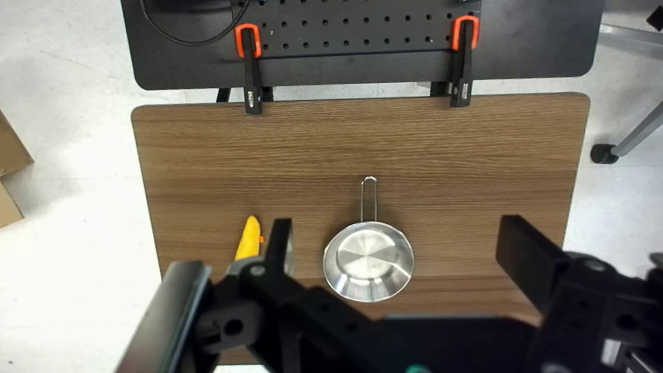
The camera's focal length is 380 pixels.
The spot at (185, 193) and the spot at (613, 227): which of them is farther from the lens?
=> the spot at (613, 227)
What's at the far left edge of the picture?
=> Part of a brown cardboard box
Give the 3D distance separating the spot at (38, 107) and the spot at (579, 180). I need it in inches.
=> 69.8 inches
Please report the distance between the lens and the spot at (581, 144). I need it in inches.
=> 21.0 inches
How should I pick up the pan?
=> Grip it by its long wire handle and keep the bowl level as you lift.
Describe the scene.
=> A camera looks down past dark gripper parts at a wood-grain tabletop holding a small silver pan and a yellow object. Behind it is a black table with a perforated plate, held by two black and orange clamps. The floor around them is pale, with some cardboard at the left.
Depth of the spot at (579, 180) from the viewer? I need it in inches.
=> 49.8 inches
